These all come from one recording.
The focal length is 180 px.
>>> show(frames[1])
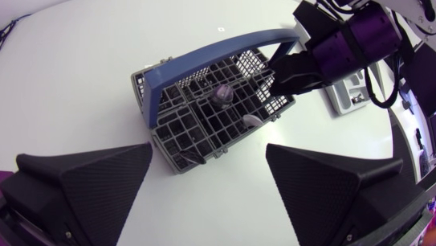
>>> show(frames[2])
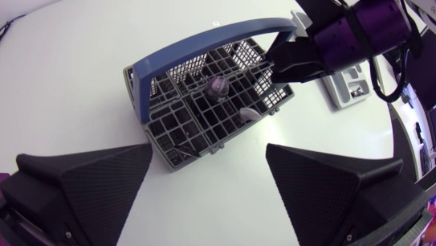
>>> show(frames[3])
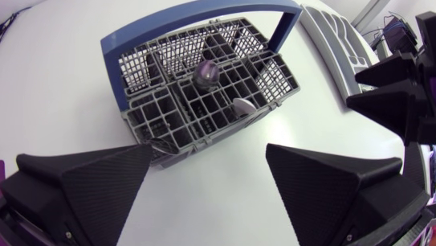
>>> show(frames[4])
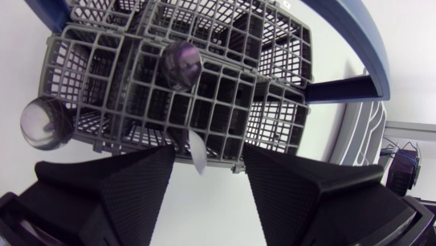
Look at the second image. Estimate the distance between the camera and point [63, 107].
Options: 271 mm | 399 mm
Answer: 271 mm
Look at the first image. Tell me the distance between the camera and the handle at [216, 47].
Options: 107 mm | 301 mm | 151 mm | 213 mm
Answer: 151 mm
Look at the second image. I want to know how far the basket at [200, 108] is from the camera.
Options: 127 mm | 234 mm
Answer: 234 mm
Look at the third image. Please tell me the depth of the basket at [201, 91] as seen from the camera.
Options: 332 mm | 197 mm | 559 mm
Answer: 197 mm
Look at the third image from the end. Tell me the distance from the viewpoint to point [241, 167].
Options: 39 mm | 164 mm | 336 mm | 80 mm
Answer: 336 mm
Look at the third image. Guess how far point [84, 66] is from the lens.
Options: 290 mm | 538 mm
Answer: 290 mm
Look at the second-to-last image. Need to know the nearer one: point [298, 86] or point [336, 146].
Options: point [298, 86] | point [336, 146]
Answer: point [298, 86]
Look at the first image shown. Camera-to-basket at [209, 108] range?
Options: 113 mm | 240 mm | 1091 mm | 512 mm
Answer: 240 mm
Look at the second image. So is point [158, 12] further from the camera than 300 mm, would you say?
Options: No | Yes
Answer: Yes
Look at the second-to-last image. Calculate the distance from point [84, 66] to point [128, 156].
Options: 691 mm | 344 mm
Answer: 344 mm
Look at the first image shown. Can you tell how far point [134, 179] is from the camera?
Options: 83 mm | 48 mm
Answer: 83 mm
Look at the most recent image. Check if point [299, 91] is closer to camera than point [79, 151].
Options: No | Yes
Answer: Yes
